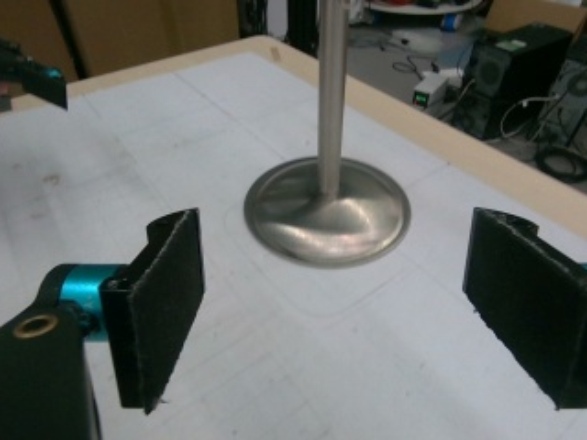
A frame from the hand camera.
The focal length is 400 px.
- Could you estimate how far pixel 365,156 is from the camera? (in centimetres) Number only.
= 41.7
- How far back from the lens is pixel 483,131? (in centimetres) Number only.
= 157.1
- Which is farther away in this picture, pixel 296,105 or pixel 479,19?
= pixel 479,19
